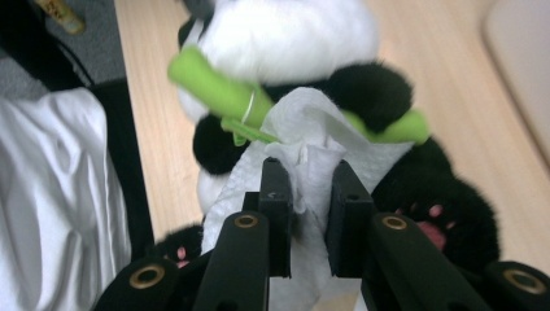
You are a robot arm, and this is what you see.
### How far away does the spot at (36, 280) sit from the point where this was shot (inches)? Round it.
9 in

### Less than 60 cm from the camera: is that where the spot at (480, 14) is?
yes

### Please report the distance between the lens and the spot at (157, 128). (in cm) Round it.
25 cm

